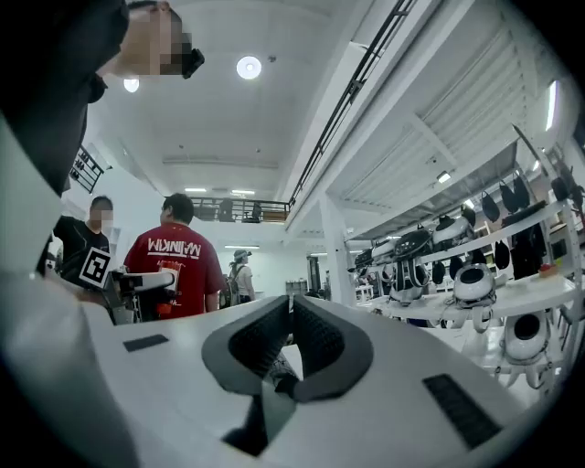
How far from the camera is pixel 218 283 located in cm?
76.0

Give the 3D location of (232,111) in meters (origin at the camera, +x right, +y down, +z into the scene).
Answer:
(-1.812, -3.552, 3.191)

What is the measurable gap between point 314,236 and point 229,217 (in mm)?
2833

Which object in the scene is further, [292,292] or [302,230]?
[292,292]

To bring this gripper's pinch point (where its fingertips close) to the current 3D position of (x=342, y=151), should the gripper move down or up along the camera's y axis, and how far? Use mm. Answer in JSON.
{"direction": "up", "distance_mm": 1042}

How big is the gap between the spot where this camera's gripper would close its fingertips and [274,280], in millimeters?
4955

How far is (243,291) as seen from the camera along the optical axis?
1.791 meters

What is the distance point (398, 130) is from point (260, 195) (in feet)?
21.420

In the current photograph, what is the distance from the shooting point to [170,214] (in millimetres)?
719

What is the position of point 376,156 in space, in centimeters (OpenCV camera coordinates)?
(113.8, -101.0, 162.0)

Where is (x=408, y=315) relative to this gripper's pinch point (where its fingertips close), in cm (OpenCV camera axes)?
(89.8, 61.4, 68.7)

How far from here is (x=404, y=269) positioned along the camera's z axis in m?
0.878

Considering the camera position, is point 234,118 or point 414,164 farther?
point 234,118

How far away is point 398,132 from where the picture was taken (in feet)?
3.999

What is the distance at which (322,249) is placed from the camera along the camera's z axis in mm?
5952

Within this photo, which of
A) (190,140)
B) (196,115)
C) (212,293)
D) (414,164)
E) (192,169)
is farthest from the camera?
(192,169)

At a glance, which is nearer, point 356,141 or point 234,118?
point 356,141

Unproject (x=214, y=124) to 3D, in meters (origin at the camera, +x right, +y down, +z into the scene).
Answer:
(-2.541, -3.389, 3.474)

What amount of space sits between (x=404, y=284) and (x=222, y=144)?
5.943 m

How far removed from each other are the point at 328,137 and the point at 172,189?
25.772 ft

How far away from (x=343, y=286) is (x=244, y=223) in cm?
322.4

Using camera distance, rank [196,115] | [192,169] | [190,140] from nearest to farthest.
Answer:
1. [196,115]
2. [190,140]
3. [192,169]

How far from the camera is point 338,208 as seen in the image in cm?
195.9

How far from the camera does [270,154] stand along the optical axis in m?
4.936

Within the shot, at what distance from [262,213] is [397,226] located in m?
3.889

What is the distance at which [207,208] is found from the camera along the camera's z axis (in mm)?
4114

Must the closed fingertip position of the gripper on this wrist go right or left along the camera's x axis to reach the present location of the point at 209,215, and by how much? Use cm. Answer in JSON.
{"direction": "left", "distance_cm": 268.2}
